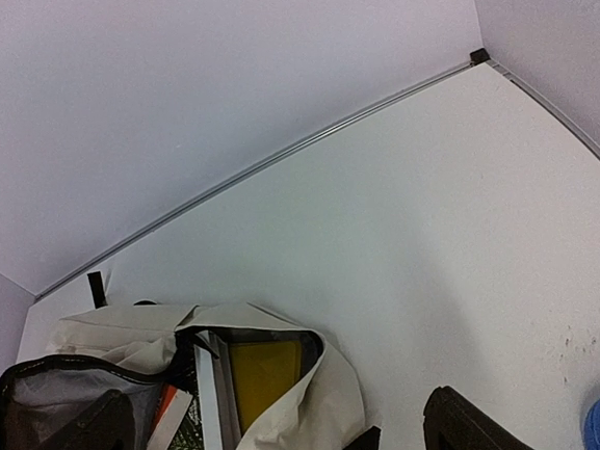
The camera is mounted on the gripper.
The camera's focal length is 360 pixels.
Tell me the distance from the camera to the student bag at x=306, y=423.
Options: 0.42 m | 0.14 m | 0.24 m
0.24 m
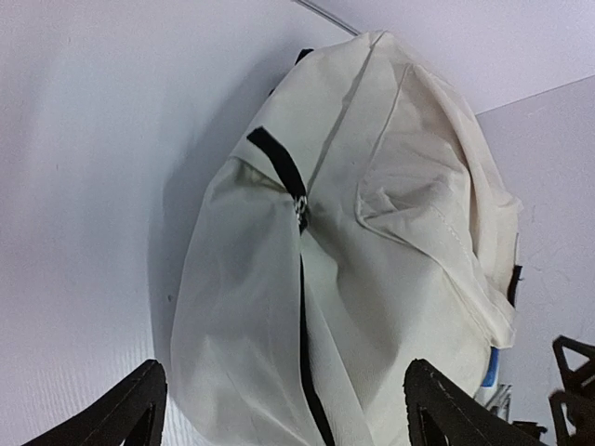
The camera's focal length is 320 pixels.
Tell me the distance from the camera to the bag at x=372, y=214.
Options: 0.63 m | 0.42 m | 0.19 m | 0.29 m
0.19 m
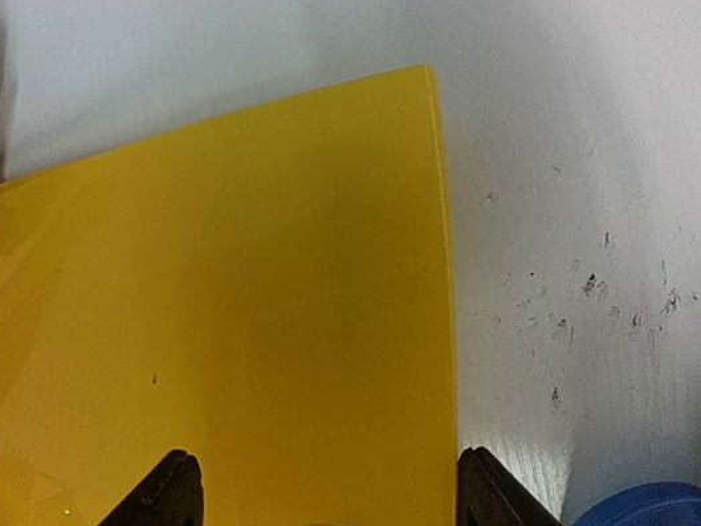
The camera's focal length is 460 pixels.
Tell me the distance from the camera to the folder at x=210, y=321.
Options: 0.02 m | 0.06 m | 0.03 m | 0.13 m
0.13 m
